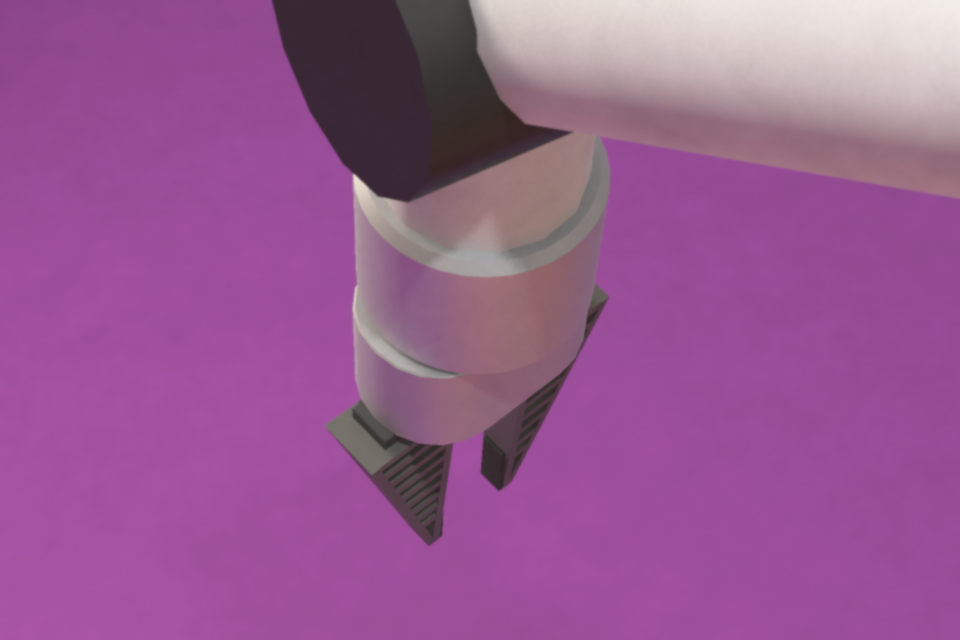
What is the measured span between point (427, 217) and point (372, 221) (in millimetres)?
20

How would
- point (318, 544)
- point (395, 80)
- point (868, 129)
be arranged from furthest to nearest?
point (318, 544), point (395, 80), point (868, 129)

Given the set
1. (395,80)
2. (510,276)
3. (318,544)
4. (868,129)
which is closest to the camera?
(868,129)

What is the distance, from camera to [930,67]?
322 mm

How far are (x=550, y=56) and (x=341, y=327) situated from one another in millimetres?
1546

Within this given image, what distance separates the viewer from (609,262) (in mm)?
2008

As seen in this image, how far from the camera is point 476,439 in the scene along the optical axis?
1.813 meters

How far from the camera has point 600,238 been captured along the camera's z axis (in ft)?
1.814

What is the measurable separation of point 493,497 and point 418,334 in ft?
3.963

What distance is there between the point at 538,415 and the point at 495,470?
35 millimetres

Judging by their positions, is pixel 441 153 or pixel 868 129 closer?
pixel 868 129

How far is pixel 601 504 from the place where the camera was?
173.8cm

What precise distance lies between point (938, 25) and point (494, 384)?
11.23 inches

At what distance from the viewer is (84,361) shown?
1933mm

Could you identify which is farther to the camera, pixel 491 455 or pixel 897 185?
pixel 491 455

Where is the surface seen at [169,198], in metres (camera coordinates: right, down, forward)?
(-0.347, -0.136, 2.140)

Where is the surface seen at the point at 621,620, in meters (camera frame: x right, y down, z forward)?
(0.121, 0.256, 1.631)

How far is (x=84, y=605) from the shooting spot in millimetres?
1679

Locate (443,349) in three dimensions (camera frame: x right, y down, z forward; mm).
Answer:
(-11, 9, 557)

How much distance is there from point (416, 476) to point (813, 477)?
3.814 ft

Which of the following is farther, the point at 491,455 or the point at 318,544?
the point at 318,544

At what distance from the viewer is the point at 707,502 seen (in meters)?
1.733

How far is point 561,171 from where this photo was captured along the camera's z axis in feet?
1.662
